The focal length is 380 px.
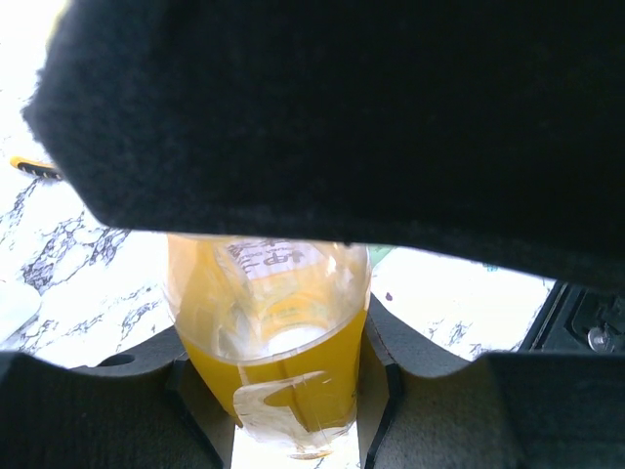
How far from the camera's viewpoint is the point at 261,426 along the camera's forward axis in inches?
4.12

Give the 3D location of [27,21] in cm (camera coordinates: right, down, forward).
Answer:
(-32.1, -24.3, 42.4)

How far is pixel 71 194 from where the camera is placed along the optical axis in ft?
1.207

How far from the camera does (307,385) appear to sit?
0.090 m

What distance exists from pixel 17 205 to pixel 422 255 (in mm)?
403

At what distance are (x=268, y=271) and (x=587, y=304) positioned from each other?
480 mm

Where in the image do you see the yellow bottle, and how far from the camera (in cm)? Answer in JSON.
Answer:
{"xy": [322, 366], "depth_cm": 8.8}

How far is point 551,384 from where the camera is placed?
0.034m

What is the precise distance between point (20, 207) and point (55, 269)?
0.071m

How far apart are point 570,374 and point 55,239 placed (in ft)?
1.356

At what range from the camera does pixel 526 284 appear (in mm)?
427

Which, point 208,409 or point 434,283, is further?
point 434,283

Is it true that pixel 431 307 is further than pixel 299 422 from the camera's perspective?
Yes

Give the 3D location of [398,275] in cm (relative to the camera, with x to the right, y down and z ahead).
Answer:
(8.7, 3.8, 40.2)

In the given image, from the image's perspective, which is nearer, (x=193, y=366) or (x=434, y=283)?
(x=193, y=366)

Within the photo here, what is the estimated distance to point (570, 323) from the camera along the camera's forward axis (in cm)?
42.0

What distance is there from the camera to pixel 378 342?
3.47 inches

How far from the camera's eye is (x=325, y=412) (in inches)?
4.06
